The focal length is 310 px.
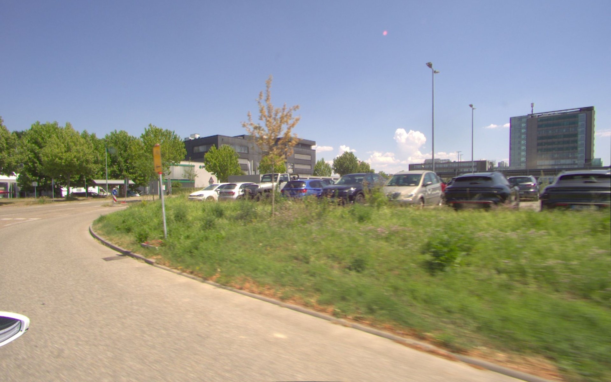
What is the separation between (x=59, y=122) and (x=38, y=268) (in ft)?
177

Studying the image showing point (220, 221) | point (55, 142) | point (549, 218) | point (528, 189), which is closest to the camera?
point (549, 218)

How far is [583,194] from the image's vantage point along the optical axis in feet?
26.2

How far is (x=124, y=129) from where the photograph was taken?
181 feet

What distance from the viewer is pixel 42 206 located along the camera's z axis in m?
29.8

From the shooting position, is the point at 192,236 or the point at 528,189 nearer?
the point at 192,236

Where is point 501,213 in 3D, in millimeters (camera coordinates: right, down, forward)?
(5238, 429, 8391)

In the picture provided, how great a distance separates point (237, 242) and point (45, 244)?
693 cm

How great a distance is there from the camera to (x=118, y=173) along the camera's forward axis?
5217 centimetres

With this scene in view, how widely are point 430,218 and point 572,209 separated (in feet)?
10.8

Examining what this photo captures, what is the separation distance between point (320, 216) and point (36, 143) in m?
52.5

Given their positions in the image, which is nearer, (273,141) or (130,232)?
(273,141)

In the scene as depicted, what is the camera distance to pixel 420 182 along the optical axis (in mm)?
11757

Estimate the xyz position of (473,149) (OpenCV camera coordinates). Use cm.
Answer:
(2074, -563, 3867)

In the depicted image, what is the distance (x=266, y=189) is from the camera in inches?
687

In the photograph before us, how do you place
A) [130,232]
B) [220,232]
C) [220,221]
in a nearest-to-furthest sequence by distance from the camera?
[220,232] → [220,221] → [130,232]

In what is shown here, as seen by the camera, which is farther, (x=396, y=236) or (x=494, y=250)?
(x=396, y=236)

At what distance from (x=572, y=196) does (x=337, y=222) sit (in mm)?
6155

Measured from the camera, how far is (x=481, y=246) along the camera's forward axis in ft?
19.5

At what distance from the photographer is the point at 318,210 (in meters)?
9.91

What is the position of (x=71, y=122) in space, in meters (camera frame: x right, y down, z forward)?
(-30.05, -9.20, 39.97)

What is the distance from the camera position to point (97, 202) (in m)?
36.6

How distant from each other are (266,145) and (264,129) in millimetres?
488
